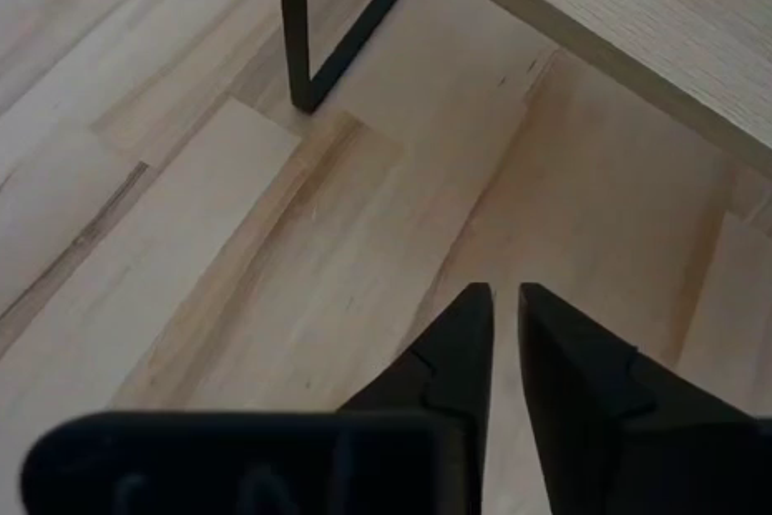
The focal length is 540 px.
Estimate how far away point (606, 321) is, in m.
0.298
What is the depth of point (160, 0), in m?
0.279
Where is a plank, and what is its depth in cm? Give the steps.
Location: (55, 379)
Opposite edges: (65, 284), (144, 349)
Apparent size = √((144 - 65)² + (349 - 284)²) = 102 px
Actual size ≈ 4.5 cm
Depth = focal length × actual size / apparent size = 540 × 4.5 / 102 = 23.8 cm
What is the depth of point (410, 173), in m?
0.290
